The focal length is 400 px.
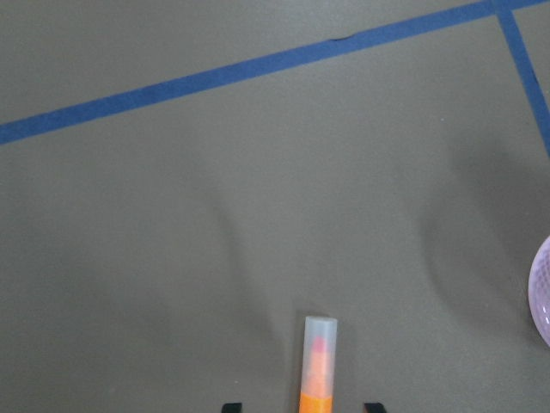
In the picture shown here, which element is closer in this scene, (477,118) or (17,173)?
(17,173)

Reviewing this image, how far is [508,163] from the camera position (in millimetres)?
220

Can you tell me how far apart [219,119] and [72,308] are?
4.75 inches

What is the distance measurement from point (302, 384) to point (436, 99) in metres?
0.167

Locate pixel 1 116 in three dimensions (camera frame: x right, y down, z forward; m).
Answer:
(-0.141, -0.047, 0.204)

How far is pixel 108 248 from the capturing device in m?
0.201

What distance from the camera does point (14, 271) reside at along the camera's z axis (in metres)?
0.197

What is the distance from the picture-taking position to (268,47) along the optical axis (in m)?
0.218

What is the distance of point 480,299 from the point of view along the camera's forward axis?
0.694ft

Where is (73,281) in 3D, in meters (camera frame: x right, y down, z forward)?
(-0.100, 0.037, 0.198)

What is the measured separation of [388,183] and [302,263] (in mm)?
63

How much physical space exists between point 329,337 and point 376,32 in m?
0.166

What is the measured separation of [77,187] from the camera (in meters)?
0.203

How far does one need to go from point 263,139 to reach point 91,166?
89 millimetres

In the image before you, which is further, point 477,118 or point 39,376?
point 477,118

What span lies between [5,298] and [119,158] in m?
0.088

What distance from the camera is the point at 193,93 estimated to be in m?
0.212

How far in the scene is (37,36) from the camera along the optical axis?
20.9 cm

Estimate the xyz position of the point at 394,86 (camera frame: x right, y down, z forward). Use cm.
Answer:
(6.6, -6.7, 22.0)

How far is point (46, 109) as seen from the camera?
8.11 inches
